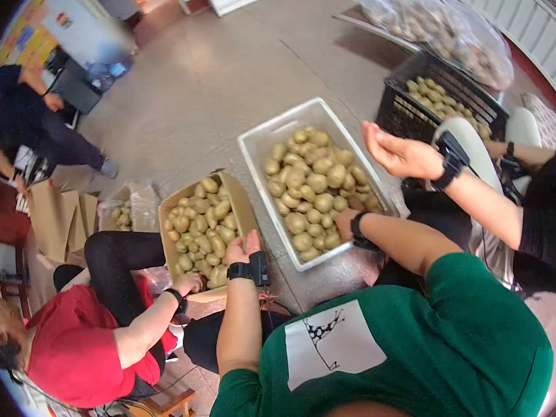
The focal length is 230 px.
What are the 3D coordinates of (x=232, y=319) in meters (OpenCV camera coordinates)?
(-0.094, 0.221, 0.405)

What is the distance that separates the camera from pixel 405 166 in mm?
283

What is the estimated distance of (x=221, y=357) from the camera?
361mm

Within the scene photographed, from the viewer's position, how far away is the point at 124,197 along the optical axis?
0.935 m

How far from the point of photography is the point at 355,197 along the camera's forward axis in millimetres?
669

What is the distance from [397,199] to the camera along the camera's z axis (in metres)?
0.808

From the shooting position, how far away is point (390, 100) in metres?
0.689

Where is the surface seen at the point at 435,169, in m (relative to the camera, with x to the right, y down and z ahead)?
(0.228, -0.057, 0.266)

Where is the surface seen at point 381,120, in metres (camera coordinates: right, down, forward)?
(0.434, -0.378, 0.833)

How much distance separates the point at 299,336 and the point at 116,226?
3.750 ft

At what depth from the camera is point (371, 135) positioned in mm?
298

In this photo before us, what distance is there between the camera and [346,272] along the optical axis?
791 millimetres

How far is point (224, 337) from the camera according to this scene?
386mm

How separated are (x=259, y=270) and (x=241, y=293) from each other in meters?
0.062
